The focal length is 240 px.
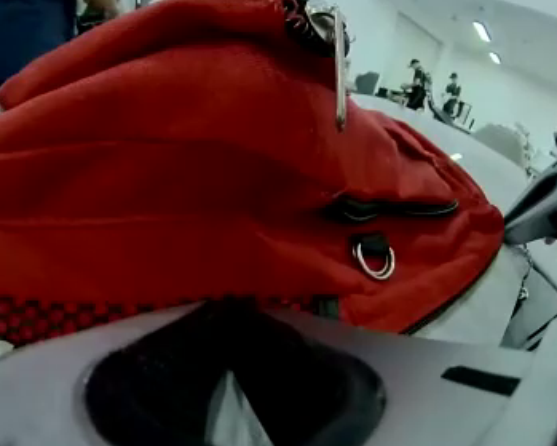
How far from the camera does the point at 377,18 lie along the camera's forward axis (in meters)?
3.549

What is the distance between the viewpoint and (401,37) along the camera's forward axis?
4212 mm

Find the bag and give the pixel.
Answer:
(192,159)

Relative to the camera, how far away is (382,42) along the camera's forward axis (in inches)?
156.68

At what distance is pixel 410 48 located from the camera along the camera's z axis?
4.590 m
